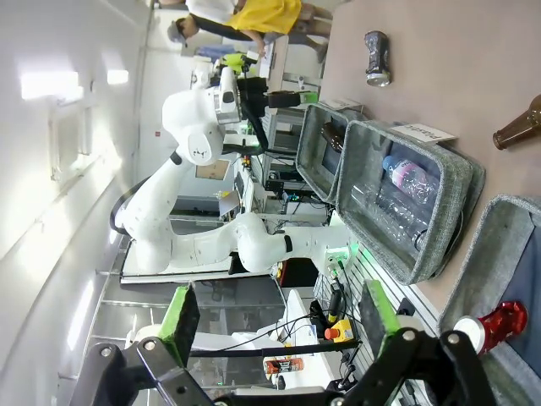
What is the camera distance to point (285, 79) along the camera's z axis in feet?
7.447

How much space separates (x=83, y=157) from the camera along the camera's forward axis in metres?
2.915

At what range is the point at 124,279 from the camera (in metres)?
3.428

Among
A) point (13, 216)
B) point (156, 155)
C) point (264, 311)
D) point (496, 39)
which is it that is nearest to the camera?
point (496, 39)

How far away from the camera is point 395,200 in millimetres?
591

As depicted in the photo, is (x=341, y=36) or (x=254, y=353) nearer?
(x=254, y=353)

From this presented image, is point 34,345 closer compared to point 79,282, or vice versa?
point 34,345

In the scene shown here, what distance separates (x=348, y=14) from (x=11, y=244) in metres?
2.380

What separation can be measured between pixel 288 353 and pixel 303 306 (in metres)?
0.527

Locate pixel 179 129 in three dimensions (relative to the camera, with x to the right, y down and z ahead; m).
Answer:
(-0.207, -0.180, 0.660)

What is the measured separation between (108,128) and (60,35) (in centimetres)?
172.9

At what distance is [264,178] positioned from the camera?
245.6 cm

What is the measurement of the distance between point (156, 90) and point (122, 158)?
142.0cm

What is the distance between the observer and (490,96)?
366 millimetres

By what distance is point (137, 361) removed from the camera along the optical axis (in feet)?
0.294

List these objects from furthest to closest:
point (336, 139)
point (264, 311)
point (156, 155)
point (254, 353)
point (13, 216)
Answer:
point (156, 155)
point (264, 311)
point (13, 216)
point (336, 139)
point (254, 353)

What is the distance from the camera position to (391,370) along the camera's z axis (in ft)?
0.256

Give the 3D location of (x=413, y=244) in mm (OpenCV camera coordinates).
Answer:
(263, 66, 522)

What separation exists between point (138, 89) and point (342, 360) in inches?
210.83

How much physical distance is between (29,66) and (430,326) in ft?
9.407

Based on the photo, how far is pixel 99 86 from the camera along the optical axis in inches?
126.15

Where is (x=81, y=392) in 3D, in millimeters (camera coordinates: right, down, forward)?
(-57, 55, 67)

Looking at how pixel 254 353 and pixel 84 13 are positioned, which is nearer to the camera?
pixel 254 353
